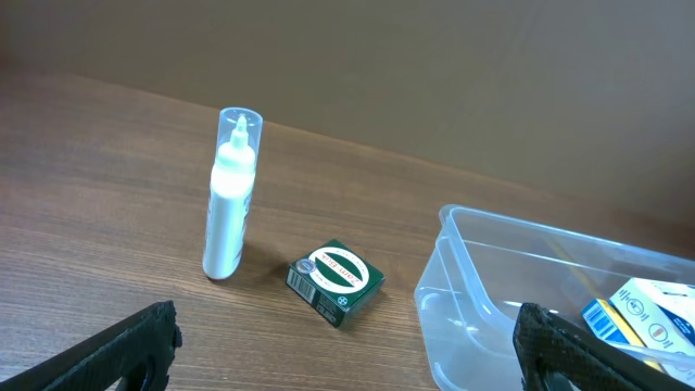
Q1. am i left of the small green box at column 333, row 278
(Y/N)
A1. N

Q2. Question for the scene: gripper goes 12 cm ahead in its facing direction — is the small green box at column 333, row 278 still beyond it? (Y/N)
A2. Y

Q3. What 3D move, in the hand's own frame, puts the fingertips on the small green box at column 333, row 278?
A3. left: 1.2 cm, then down: 12.2 cm, then forward: 16.7 cm

